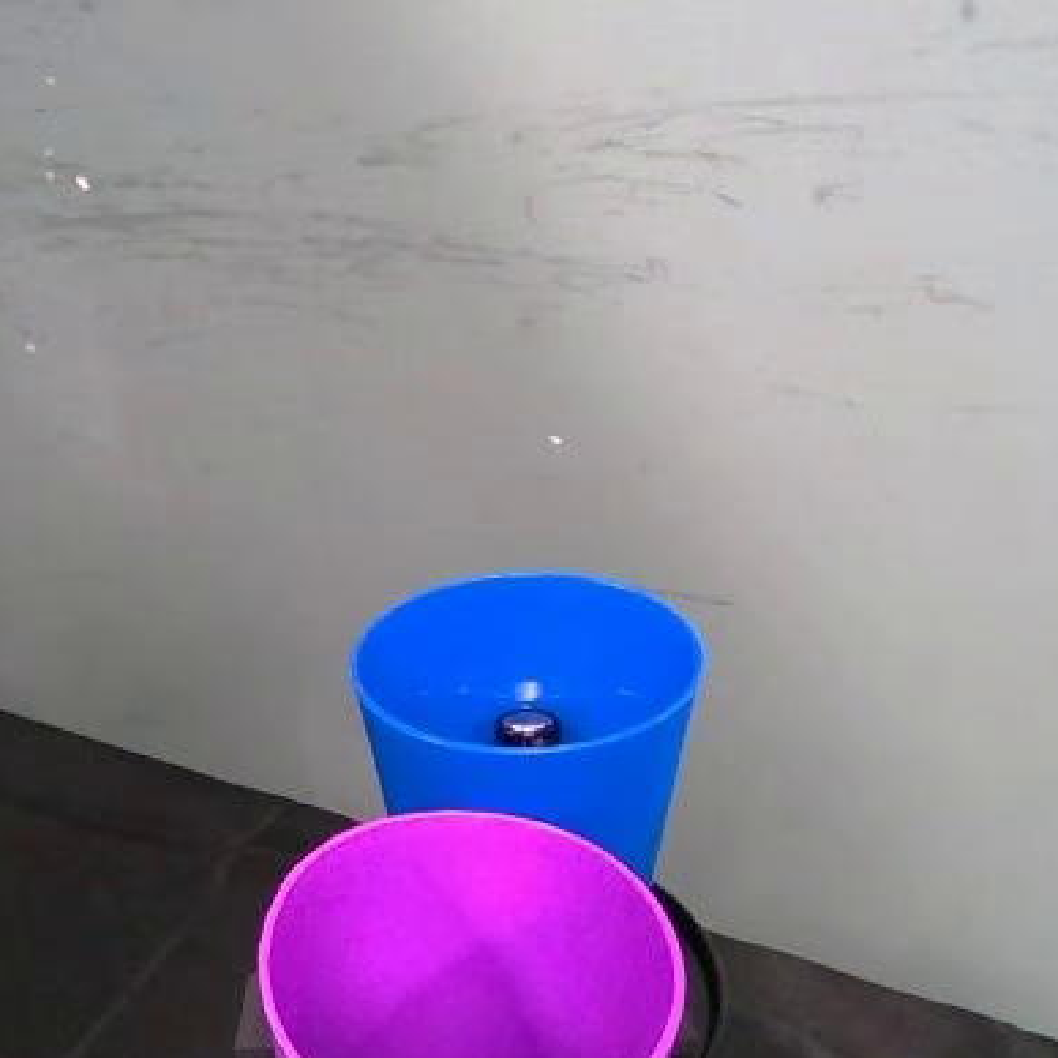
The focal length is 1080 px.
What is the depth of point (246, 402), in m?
0.718
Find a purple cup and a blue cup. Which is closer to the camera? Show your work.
Purple cup: pixel (473, 980), depth ≈ 15.5 cm
Blue cup: pixel (593, 655), depth ≈ 22.0 cm
Comparison: 15.5 < 22.0
Closer: purple cup
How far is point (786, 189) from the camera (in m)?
0.501
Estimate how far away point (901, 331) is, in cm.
50.8
